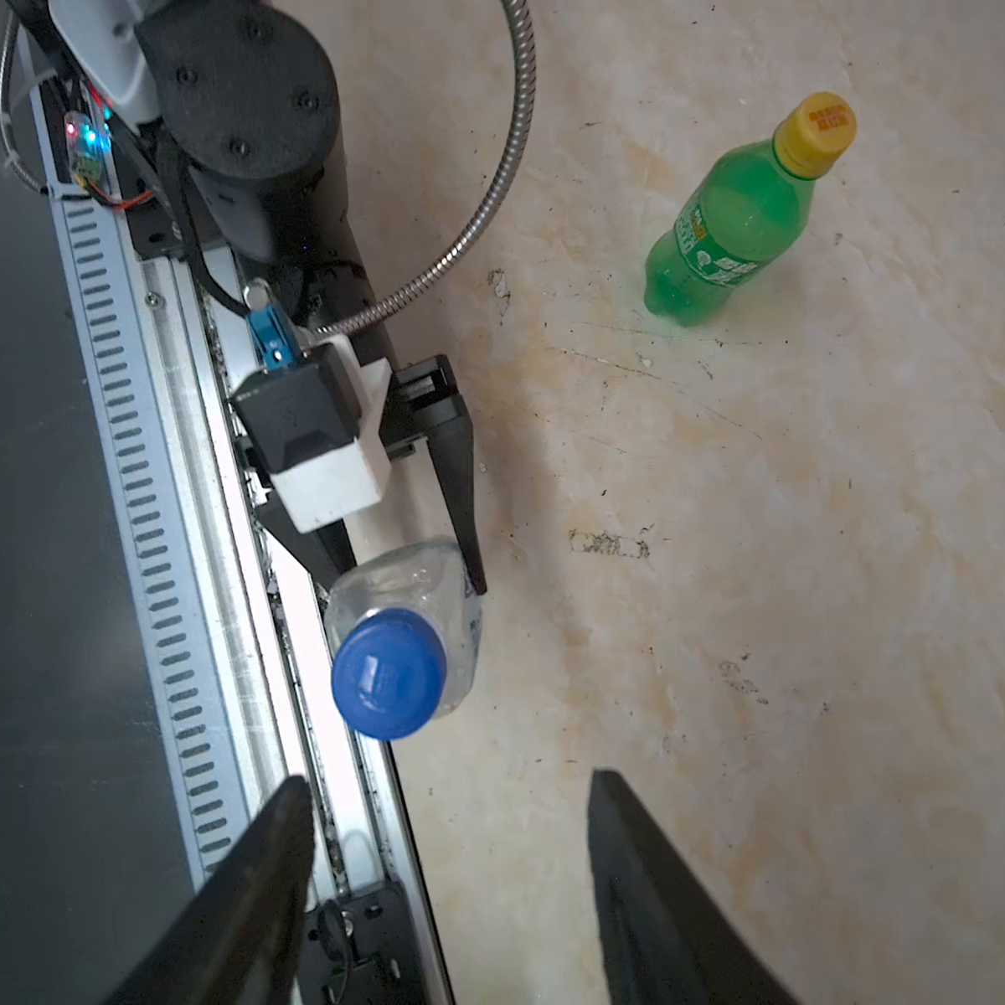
Depth reading at the blue cap at (389,672)?
Around 155 mm
How wide does the hand have to open to take the bottle at (745,214)?
Around 59 mm
Before the grasp: does the blue cap at (389,672) fit within a 50 mm grip aperture?
Yes
Give me the range from the camera to the green label.
Around 336 mm
